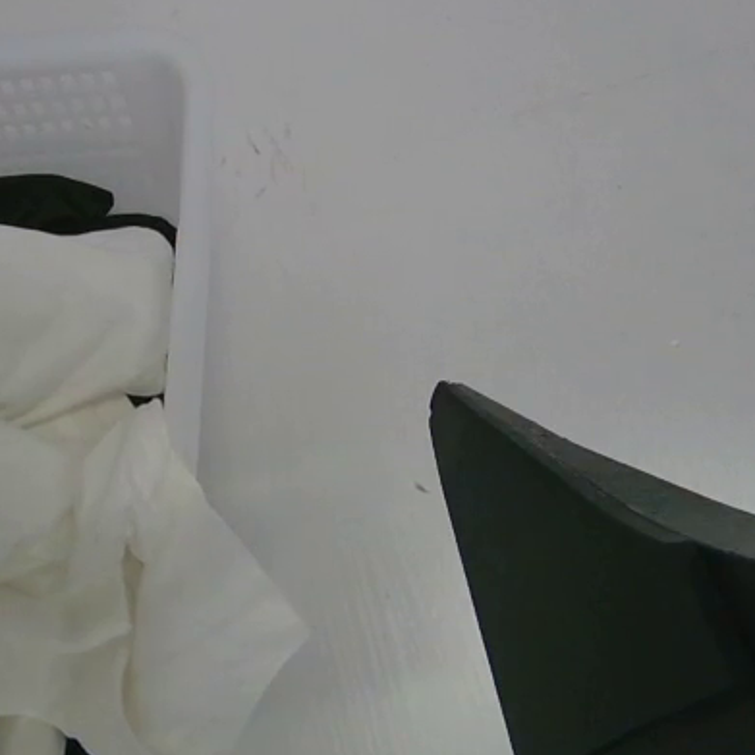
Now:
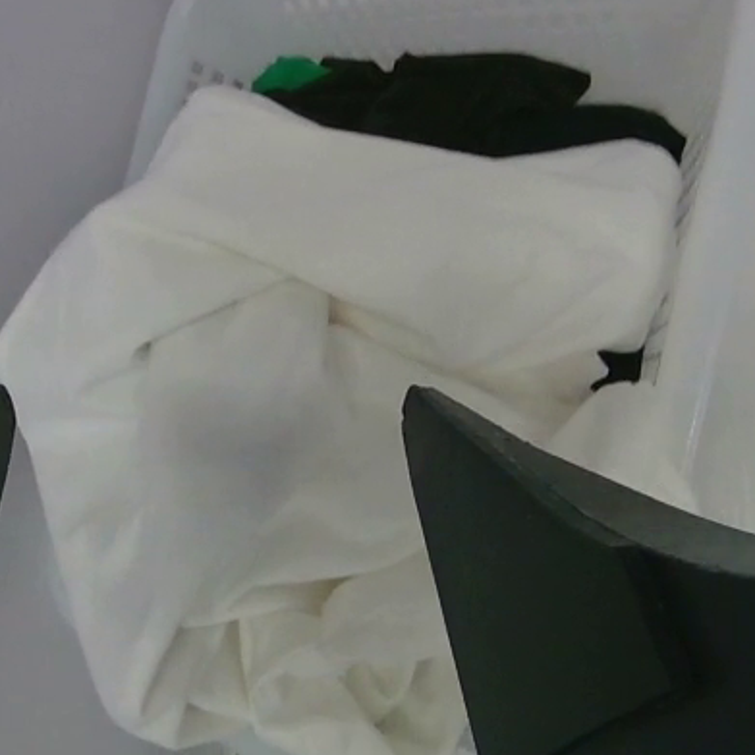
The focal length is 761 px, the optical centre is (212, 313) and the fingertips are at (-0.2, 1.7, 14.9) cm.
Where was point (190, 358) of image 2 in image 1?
out of view
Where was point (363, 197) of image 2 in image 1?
out of view
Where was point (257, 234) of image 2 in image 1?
out of view
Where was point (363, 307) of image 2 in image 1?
out of view
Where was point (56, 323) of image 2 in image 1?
out of view
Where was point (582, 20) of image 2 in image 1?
[97, 147]
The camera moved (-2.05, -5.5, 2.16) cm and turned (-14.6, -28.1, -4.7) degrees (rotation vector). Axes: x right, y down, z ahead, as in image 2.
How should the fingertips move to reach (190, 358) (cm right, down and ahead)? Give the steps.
In image 1: out of view, so can't triangulate
Depth by eye ≈ 23.8 cm
Right of the camera = (x − centre x) × depth / focal length = (190 − 212) × 23.8 / 761 = -0.7 cm
Down from the camera = (y − centre y) × depth / focal length = (358 − 313) × 23.8 / 761 = 1.4 cm
Offset = (right, down, depth) − fingertips = (-0.7, 1.4, 23.8) − (-0.2, 1.7, 14.9) = (-0.5, -0.3, 8.9) cm
Between the fingers? no
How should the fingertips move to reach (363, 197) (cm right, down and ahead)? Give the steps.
In image 1: out of view, so can't triangulate
Depth by eye ≈ 24.0 cm
Right of the camera = (x − centre x) × depth / focal length = (363 − 212) × 24.0 / 761 = 4.8 cm
Down from the camera = (y − centre y) × depth / focal length = (197 − 313) × 24.0 / 761 = -3.7 cm
Offset = (right, down, depth) − fingertips = (4.8, -3.7, 24.0) − (-0.2, 1.7, 14.9) = (5.0, -5.4, 9.1) cm
Between the fingers? no
